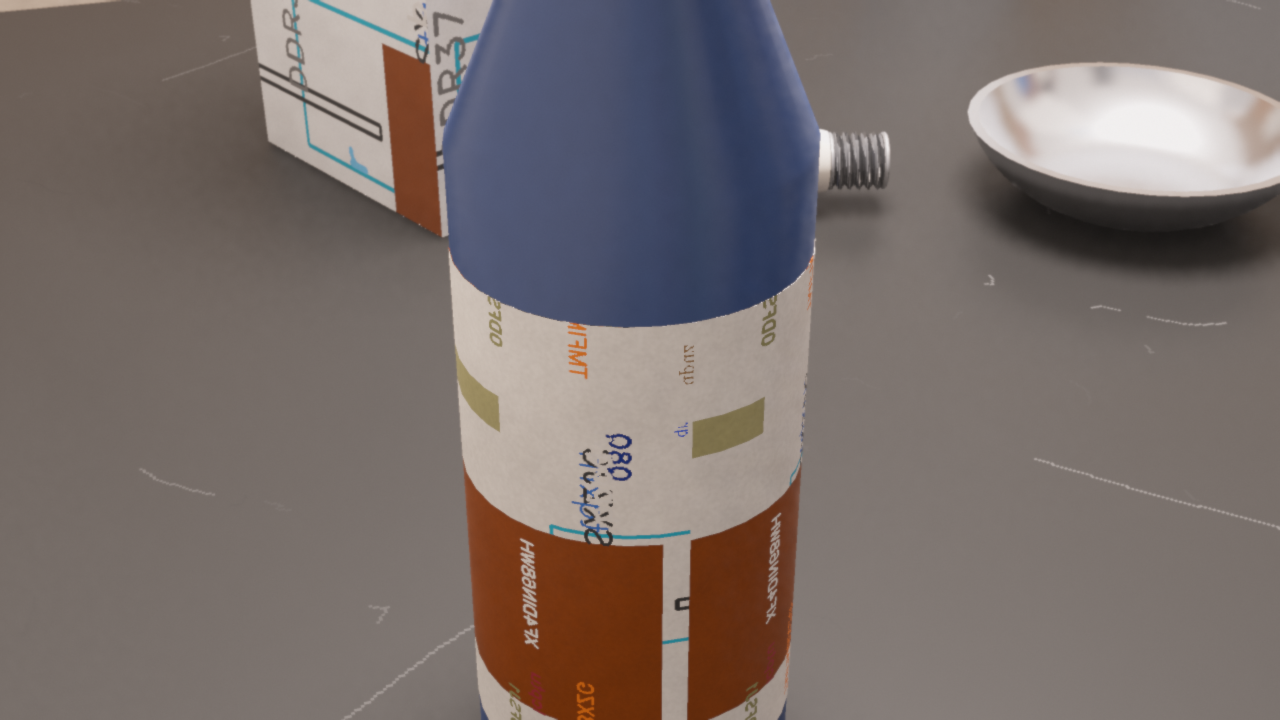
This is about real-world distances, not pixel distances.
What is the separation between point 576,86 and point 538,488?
0.198 ft

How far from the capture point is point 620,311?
21.7 centimetres

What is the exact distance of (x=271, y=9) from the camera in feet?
1.59

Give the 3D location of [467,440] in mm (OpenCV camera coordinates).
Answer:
(-26, 12, 248)

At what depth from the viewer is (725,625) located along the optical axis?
250 millimetres

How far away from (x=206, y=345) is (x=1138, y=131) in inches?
11.29

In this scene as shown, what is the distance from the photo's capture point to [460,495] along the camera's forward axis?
355mm

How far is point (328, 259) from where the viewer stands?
1.474 ft

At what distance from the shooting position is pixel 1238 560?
336 millimetres

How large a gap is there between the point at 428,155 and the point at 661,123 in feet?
0.82

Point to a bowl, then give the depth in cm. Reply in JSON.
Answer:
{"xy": [1132, 143], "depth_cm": 50.4}

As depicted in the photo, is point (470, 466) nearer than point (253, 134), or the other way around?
point (470, 466)

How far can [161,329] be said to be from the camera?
0.42 m

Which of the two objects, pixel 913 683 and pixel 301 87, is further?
pixel 301 87

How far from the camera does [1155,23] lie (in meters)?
0.61

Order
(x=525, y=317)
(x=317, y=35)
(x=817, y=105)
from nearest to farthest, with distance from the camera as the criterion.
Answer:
(x=525, y=317)
(x=317, y=35)
(x=817, y=105)

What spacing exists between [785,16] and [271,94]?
20.8 cm

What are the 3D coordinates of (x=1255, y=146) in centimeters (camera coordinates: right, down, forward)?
(18.1, -6.3, 48.3)
